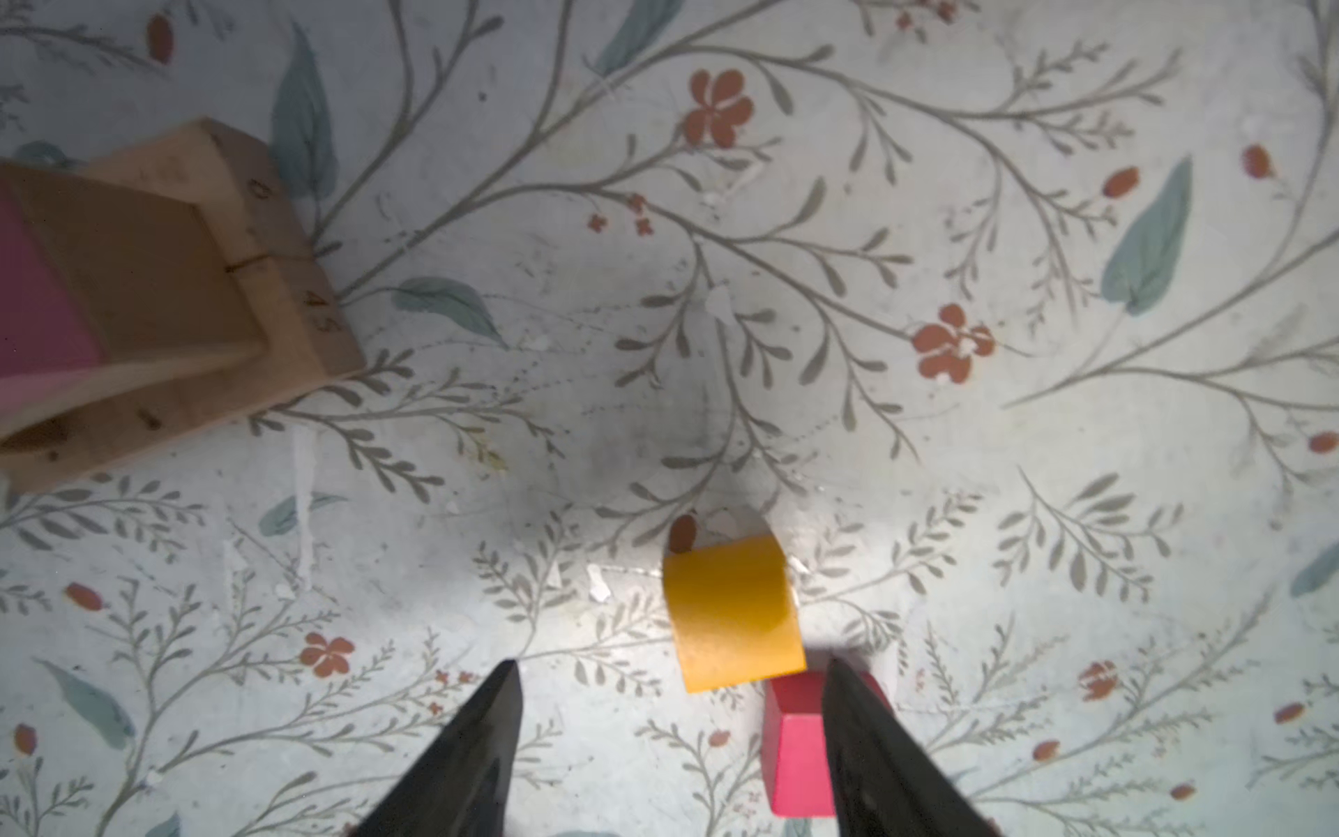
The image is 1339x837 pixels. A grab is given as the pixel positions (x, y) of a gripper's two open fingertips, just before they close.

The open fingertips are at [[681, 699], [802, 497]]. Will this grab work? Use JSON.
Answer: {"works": true}

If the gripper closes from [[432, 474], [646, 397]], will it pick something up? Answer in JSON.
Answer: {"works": false, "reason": "misses"}

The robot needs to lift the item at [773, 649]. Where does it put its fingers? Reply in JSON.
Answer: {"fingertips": [[630, 622], [827, 575]]}

